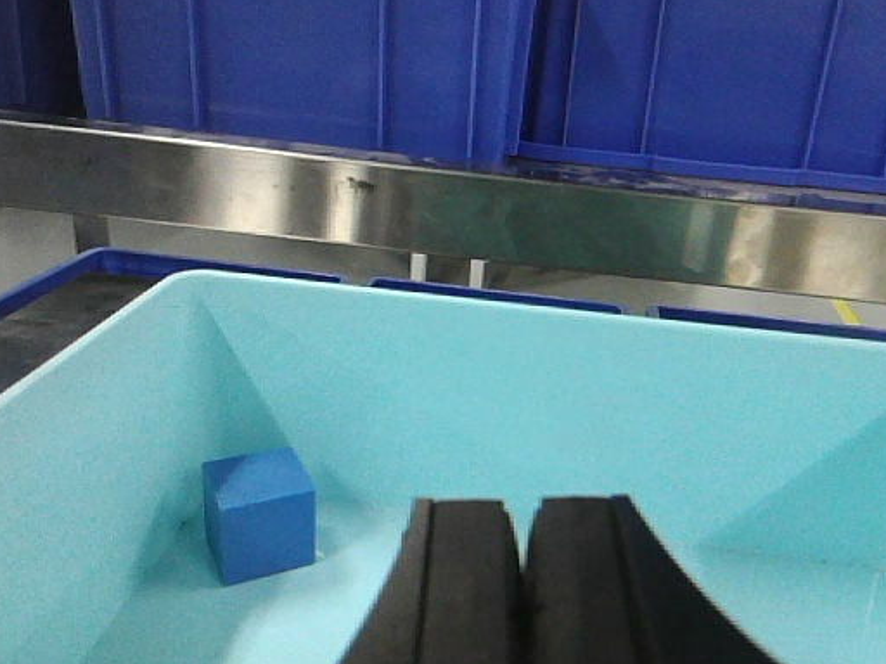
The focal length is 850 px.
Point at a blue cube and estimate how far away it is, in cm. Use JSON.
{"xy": [262, 516], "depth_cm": 31.5}
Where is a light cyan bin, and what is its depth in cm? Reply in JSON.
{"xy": [796, 438], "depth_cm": 35.4}
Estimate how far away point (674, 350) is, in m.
0.344
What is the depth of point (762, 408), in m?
0.351
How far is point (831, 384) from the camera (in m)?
0.347
